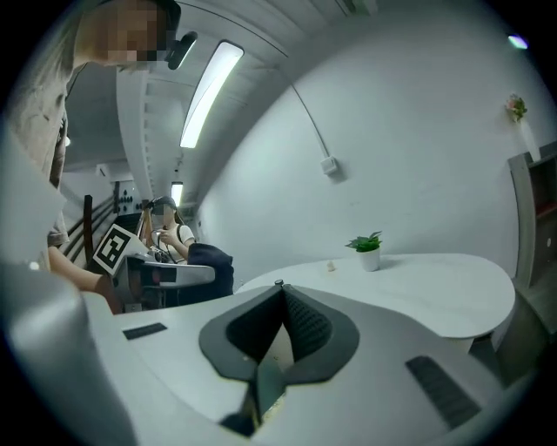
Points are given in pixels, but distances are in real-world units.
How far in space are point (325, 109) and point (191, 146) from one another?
1342 mm

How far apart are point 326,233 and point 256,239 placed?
776 mm

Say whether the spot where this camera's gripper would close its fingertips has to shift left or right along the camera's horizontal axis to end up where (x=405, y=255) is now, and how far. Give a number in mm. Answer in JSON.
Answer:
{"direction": "right", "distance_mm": 586}

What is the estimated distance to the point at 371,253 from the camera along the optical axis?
468 millimetres

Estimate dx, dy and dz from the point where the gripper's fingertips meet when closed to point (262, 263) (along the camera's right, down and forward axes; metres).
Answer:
(-0.217, 0.389, 1.233)

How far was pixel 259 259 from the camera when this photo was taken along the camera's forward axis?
1355 mm

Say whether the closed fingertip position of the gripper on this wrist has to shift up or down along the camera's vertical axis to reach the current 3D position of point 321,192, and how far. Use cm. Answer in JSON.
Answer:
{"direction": "up", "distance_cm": 24.0}

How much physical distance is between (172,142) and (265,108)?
129.6 cm

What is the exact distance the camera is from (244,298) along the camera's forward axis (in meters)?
0.084

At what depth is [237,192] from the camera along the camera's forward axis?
1478mm

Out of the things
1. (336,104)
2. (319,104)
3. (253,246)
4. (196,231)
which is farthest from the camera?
(196,231)

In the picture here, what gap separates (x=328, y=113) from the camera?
26.71 inches

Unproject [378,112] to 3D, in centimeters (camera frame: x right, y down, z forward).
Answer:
(50.8, -58.5, 49.7)

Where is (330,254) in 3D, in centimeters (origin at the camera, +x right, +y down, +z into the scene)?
(30.6, 21.9, 82.6)

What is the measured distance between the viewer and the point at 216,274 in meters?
0.156

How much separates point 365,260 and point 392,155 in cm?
53.7

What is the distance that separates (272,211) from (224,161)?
1.152 m

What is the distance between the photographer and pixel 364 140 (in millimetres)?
586

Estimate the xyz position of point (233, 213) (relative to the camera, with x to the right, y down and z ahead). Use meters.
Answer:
(-0.630, -0.096, 1.598)

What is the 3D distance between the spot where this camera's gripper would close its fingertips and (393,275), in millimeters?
525

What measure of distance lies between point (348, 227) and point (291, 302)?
73.9cm

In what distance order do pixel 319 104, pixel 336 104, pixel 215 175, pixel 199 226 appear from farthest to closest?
pixel 199 226, pixel 215 175, pixel 319 104, pixel 336 104

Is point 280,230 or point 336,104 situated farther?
point 280,230

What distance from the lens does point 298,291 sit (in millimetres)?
94

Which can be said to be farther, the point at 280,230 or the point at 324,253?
the point at 280,230

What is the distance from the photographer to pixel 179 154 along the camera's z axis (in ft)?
4.985

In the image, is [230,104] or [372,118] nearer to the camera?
[372,118]
